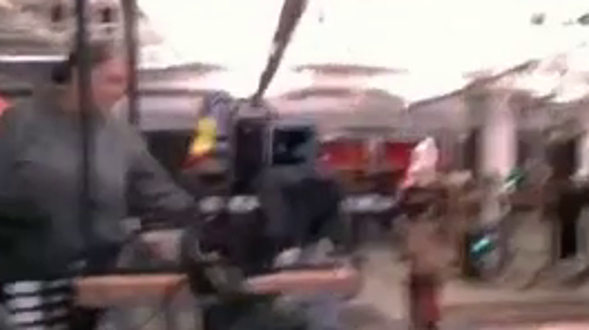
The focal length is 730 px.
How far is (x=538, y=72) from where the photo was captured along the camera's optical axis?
5209mm

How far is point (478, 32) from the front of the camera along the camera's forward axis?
521.5 cm

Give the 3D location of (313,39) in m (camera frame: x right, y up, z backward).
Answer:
(0.145, 0.884, -5.250)

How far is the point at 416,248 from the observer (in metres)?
5.29

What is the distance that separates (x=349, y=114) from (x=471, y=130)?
90.5cm

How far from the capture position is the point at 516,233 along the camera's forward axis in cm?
524.6

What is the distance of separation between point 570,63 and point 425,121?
3.611 ft

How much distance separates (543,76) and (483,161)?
73.9 cm

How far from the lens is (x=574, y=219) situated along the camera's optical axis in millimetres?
5182

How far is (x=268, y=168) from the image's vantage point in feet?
2.06

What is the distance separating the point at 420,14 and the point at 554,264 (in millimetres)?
2062

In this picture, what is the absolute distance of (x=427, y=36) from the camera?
522.5cm

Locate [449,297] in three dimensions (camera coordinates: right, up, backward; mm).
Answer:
(1151, -981, -5237)

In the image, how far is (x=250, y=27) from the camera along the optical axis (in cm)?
528.0

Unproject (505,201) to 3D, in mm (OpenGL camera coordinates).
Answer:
(1562, -273, -5270)

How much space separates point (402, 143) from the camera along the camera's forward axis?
17.307 ft
